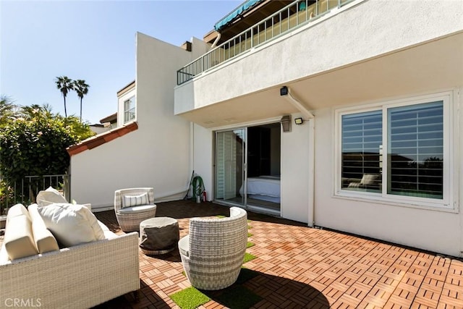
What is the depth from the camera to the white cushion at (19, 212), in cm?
302.9
